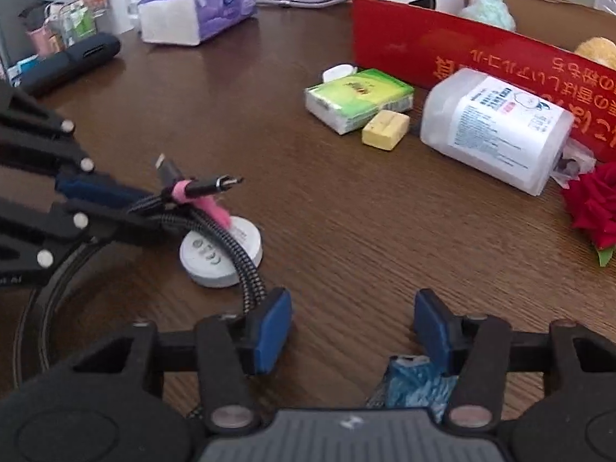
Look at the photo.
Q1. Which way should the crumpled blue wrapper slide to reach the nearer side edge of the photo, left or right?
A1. Right

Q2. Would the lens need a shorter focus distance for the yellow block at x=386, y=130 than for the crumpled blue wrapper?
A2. No

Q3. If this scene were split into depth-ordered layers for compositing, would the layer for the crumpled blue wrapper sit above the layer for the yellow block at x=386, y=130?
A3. Yes

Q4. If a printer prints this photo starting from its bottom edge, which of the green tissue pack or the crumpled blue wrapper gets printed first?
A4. The crumpled blue wrapper

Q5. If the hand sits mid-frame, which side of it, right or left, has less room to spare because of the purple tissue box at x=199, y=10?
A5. Left

